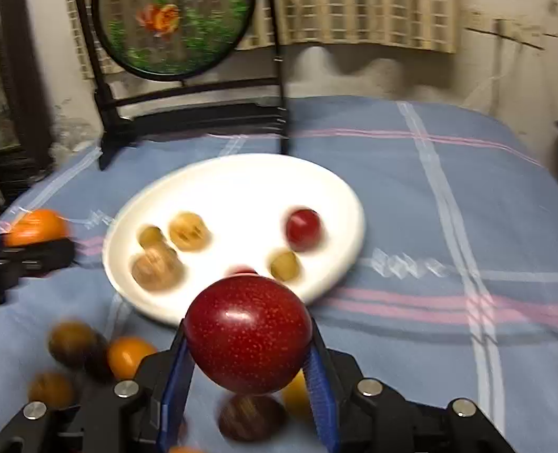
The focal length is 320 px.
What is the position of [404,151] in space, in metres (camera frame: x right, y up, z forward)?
(0.183, 0.110, 0.438)

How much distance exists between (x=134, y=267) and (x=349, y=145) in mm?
348

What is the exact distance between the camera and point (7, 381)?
0.194 metres

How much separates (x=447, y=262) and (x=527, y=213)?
0.160 m

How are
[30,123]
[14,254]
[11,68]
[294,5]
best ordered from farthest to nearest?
[30,123]
[11,68]
[294,5]
[14,254]

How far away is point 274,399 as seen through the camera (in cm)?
18.3

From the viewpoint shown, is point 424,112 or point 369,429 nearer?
point 369,429

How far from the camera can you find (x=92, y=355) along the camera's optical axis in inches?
8.09

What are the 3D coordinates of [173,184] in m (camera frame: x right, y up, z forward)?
(-0.130, 0.053, 0.385)

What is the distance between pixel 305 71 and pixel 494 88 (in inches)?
27.29

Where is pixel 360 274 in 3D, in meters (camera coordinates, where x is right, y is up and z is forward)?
(0.072, -0.041, 0.277)

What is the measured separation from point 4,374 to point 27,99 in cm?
153.7

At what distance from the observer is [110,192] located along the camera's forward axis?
0.441 m

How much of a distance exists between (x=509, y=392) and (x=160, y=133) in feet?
2.061

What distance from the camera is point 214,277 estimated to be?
11.25 inches

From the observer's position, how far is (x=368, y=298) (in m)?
0.255

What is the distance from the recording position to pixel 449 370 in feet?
0.636

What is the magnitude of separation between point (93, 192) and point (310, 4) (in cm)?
89.8

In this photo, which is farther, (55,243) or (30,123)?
(30,123)

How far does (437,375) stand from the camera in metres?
0.193

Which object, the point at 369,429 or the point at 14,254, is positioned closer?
the point at 369,429

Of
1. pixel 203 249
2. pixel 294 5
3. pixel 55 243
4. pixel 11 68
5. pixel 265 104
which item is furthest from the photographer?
pixel 11 68

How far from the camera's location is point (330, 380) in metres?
0.077
